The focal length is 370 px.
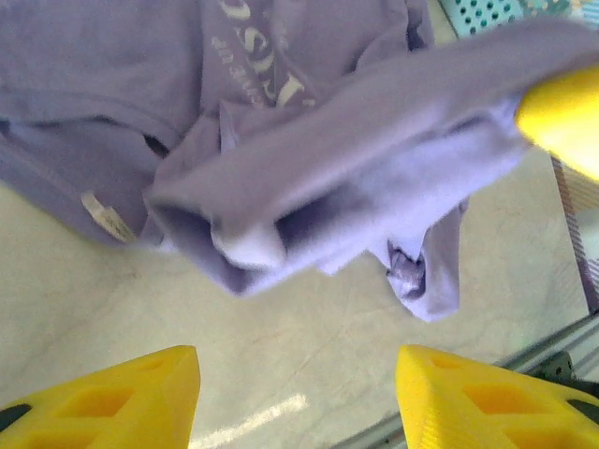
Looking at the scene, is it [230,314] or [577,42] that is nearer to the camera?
[577,42]

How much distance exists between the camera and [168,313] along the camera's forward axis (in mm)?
234

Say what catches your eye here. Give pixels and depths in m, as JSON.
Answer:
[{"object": "table", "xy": [337, 323], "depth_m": 0.305}]

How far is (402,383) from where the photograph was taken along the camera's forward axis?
0.089 meters

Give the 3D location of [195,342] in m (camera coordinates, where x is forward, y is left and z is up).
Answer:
(0.239, 0.065, -0.077)

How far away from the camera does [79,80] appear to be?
0.226 meters

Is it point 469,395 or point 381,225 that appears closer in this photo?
point 469,395

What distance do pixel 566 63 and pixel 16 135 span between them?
0.263 m

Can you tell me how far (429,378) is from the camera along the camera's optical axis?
0.073 meters

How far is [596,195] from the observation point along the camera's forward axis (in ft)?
2.090

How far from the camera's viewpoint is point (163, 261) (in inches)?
9.38

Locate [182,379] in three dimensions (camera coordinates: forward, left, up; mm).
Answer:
(81, 25, -34)

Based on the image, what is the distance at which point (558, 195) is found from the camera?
2.000ft

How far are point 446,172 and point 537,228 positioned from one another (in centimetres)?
50.3

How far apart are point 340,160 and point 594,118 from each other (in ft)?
0.269

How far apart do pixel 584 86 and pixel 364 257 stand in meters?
0.232

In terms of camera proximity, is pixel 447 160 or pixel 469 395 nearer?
pixel 469 395

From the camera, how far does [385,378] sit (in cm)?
32.2
